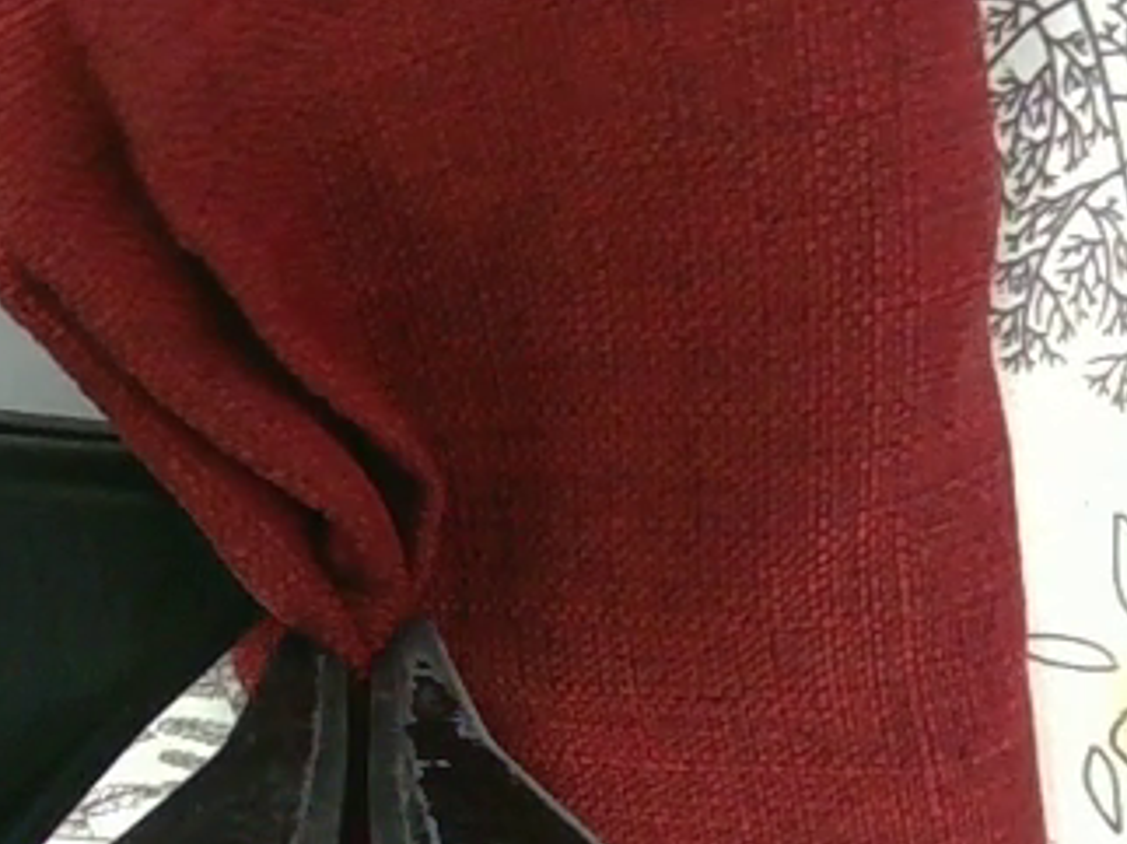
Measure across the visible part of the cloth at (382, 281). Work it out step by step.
Actual size ≈ 8.3 cm
Edges: (10, 308), (991, 237)
Size in the image = sqrt((991 - 10)^2 + (308 - 237)^2) = 984 px
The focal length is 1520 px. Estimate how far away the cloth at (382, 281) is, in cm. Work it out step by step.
Distance = focal length * actual size / size in the image = 1520 * 8.3 / 984 = 12.8 cm
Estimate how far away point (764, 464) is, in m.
0.134
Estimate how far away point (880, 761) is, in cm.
14.1
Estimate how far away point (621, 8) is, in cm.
12.2
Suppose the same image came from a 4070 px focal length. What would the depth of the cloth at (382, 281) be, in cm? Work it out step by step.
Distance = focal length * actual size / size in the image = 4070 * 8.3 / 984 = 34.3 cm
